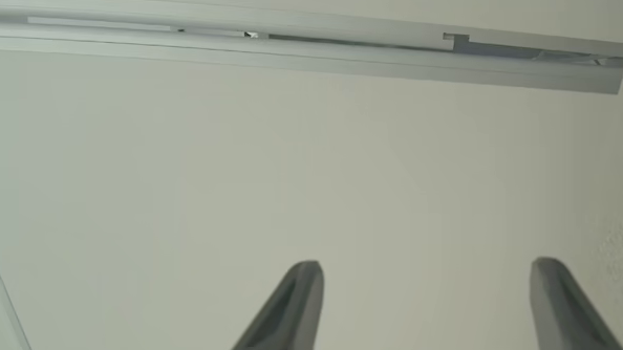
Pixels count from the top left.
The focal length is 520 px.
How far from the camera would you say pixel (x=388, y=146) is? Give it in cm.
65.4
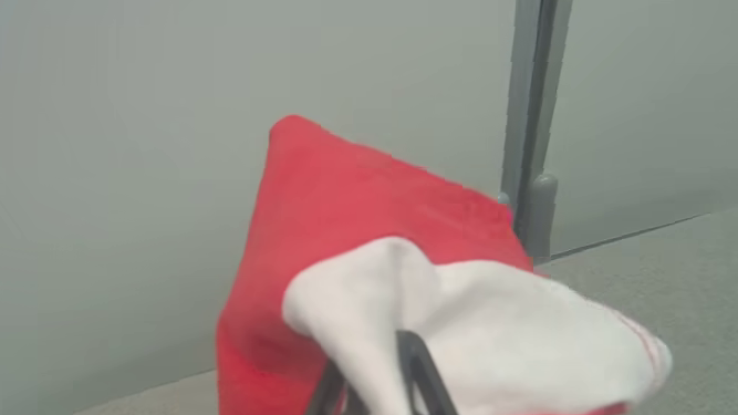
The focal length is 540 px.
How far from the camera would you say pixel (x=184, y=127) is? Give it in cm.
52.9
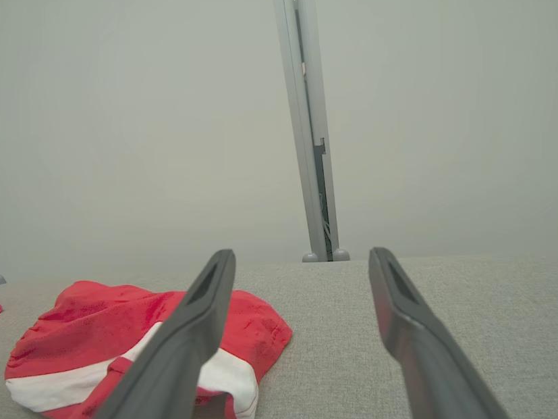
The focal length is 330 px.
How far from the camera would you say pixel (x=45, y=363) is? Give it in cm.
29.1
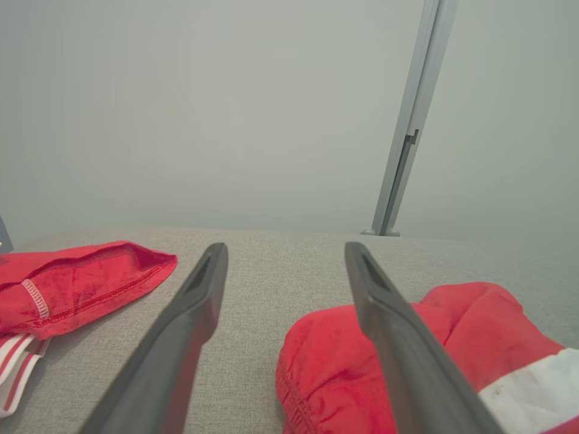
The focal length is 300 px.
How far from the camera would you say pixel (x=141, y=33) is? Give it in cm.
55.2
